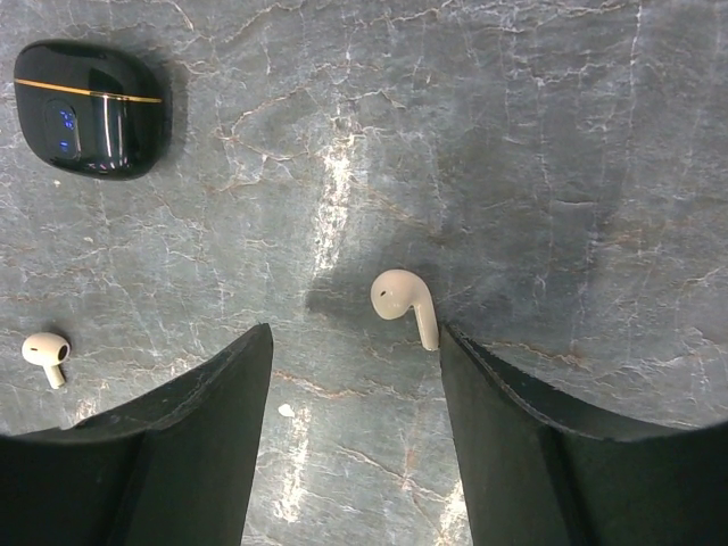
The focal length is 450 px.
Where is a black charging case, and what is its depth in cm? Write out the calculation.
Position in the image: (94, 113)
Edge pixels: (84, 173), (98, 46)
Size in the image = sqrt((98 - 84)^2 + (173 - 46)^2) = 128 px
Physical size ≈ 4.2 cm
Depth = focal length * physical size / size in the image = 450 * 4.2 / 128 = 14.8 cm
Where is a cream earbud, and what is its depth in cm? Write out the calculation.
Position in the image: (398, 289)
Edge pixels: (375, 279), (435, 322)
Size in the image = sqrt((435 - 375)^2 + (322 - 279)^2) = 74 px
Physical size ≈ 2.4 cm
Depth = focal length * physical size / size in the image = 450 * 2.4 / 74 = 14.6 cm
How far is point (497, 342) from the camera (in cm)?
14.8
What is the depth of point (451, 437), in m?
0.164
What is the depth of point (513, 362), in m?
0.148
